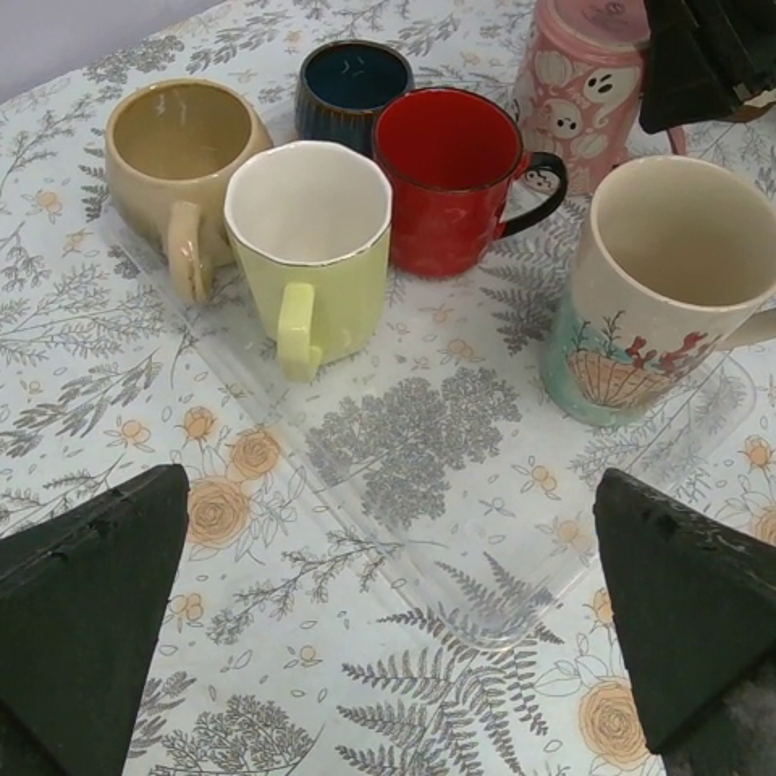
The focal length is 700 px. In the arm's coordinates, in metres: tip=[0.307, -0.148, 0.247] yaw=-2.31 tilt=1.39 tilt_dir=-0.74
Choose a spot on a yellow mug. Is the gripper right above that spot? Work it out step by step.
Yellow mug: pixel (309, 194)
Where the gripper would land: (370, 658)
Offset right in the picture ~ -0.039 m
Offset up in the picture ~ 0.219 m
Picture right, in the arm's axes = (cos(yaw), sin(yaw)) = (cos(-2.31), sin(-2.31)) = (-0.674, -0.739)
Picture up, in the arm's axes = (-sin(yaw), cos(yaw)) = (0.739, -0.674)
Move = offset right * picture right + offset up * picture up = -0.039 * (-0.674, -0.739) + 0.219 * (0.739, -0.674) = (0.188, -0.119) m
Target = tip + move = (0.307, -0.148) + (0.188, -0.119) = (0.495, -0.267) m
Distance to move = sqrt(0.188**2 + (-0.119)**2) = 0.222 m
Lined up (within 0.02 m)? 0.222 >= 0.02, so no
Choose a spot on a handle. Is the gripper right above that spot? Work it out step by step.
Handle: pixel (299, 354)
Where the gripper would land: (370, 658)
Offset right in the picture ~ -0.037 m
Offset up in the picture ~ 0.119 m
Picture right, in the arm's axes = (cos(yaw), sin(yaw)) = (cos(-2.31), sin(-2.31)) = (-0.674, -0.739)
Picture up, in the arm's axes = (-sin(yaw), cos(yaw)) = (0.739, -0.674)
Move = offset right * picture right + offset up * picture up = -0.037 * (-0.674, -0.739) + 0.119 * (0.739, -0.674) = (0.113, -0.053) m
Target = tip + move = (0.307, -0.148) + (0.113, -0.053) = (0.420, -0.201) m
Distance to move = sqrt(0.113**2 + (-0.053)**2) = 0.125 m
Lined up (within 0.02 m)? 0.125 >= 0.02, so no
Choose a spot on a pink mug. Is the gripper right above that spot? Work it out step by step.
Pink mug: pixel (576, 96)
Where the gripper would land: (370, 658)
Offset right in the picture ~ 0.119 m
Offset up in the picture ~ 0.319 m
Picture right, in the arm's axes = (cos(yaw), sin(yaw)) = (cos(-2.31), sin(-2.31)) = (-0.674, -0.739)
Picture up, in the arm's axes = (-sin(yaw), cos(yaw)) = (0.739, -0.674)
Move = offset right * picture right + offset up * picture up = 0.119 * (-0.674, -0.739) + 0.319 * (0.739, -0.674) = (0.156, -0.303) m
Target = tip + move = (0.307, -0.148) + (0.156, -0.303) = (0.463, -0.451) m
Distance to move = sqrt(0.156**2 + (-0.303)**2) = 0.341 m
Lined up (within 0.02 m)? 0.341 >= 0.02, so no
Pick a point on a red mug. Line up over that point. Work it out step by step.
Red mug: pixel (451, 154)
Where the gripper would land: (370, 658)
Offset right in the picture ~ 0.045 m
Offset up in the picture ~ 0.304 m
Picture right, in the arm's axes = (cos(yaw), sin(yaw)) = (cos(-2.31), sin(-2.31)) = (-0.674, -0.739)
Picture up, in the arm's axes = (-sin(yaw), cos(yaw)) = (0.739, -0.674)
Move = offset right * picture right + offset up * picture up = 0.045 * (-0.674, -0.739) + 0.304 * (0.739, -0.674) = (0.194, -0.238) m
Target = tip + move = (0.307, -0.148) + (0.194, -0.238) = (0.501, -0.386) m
Distance to move = sqrt(0.194**2 + (-0.238)**2) = 0.307 m
Lined up already (within 0.02 m)? 0.307 >= 0.02, so no
